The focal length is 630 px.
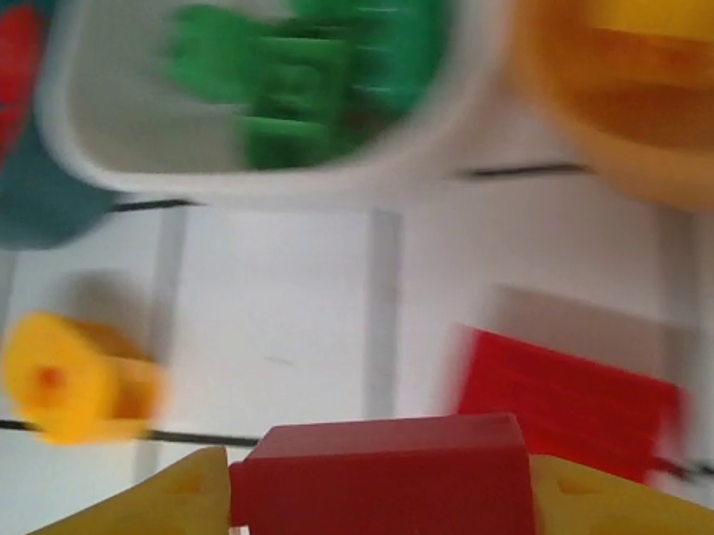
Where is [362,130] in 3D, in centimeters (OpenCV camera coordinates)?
(0.2, -5.1, 23.0)

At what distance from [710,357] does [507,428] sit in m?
0.136

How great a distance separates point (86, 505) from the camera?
0.262 metres

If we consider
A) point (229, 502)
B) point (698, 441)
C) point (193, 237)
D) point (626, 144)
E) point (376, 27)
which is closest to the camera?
point (229, 502)

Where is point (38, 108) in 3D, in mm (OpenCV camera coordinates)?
(-115, -58, 226)

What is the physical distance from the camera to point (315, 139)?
0.687 feet

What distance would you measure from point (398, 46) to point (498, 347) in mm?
106

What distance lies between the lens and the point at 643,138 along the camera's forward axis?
0.670 feet

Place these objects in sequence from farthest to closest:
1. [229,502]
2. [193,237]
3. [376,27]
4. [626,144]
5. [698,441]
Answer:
[193,237], [376,27], [698,441], [626,144], [229,502]

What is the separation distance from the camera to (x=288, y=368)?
0.786ft

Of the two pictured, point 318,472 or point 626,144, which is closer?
point 318,472

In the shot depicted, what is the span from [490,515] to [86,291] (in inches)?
9.99

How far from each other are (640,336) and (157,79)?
216mm

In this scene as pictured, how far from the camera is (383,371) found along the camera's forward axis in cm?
22.5

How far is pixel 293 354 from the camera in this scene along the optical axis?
24.0 cm

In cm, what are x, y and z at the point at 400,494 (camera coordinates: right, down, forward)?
(0.5, 2.8, 7.7)

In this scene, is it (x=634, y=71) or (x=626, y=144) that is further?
(x=634, y=71)

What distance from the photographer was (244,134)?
0.222m

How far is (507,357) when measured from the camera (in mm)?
186

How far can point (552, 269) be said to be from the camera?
21.0cm

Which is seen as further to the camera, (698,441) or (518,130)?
(518,130)

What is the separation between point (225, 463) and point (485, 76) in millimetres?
122
